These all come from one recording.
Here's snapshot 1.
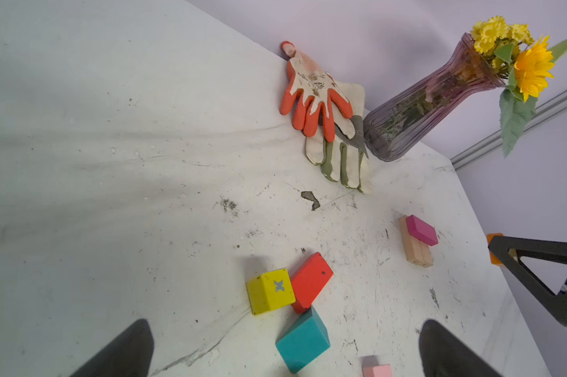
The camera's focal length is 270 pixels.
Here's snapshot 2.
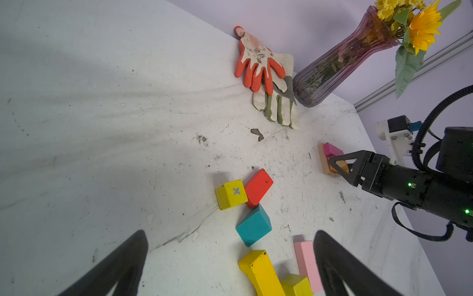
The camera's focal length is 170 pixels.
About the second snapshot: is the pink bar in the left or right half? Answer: right
